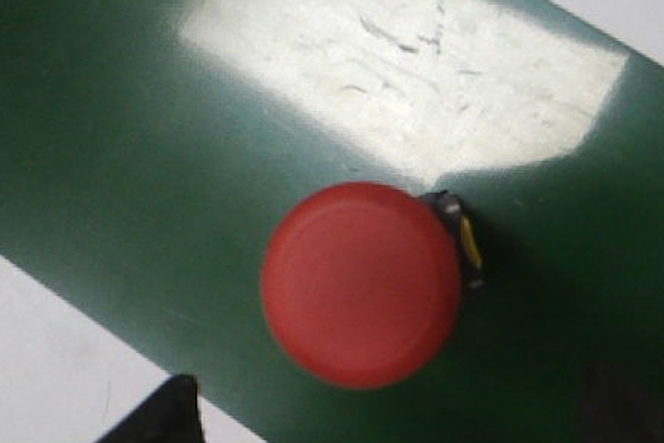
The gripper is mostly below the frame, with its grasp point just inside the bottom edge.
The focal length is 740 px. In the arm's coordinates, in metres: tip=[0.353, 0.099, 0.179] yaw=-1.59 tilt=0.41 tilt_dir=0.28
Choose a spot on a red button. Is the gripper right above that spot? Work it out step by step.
Red button: at (363, 279)
Spot straight below the gripper: (446, 346)
Error right in the image ≈ -0.009 m
Error up in the image ≈ 0.023 m
Image right, in the arm's axes = (cos(yaw), sin(yaw)) = (cos(-1.59), sin(-1.59)) = (-0.019, -1.000)
Image up, in the arm's axes = (-sin(yaw), cos(yaw)) = (1.000, -0.019)
Move = error right × image right + error up × image up = -0.009 × (-0.019, -1.000) + 0.023 × (1.000, -0.019) = (0.023, 0.009) m
New position = tip + move = (0.353, 0.099) + (0.023, 0.009) = (0.376, 0.108) m
Distance to move = √(0.023² + 0.009²) = 0.025 m
Lined up (within 0.02 m)? 0.025 ≥ 0.02, so no
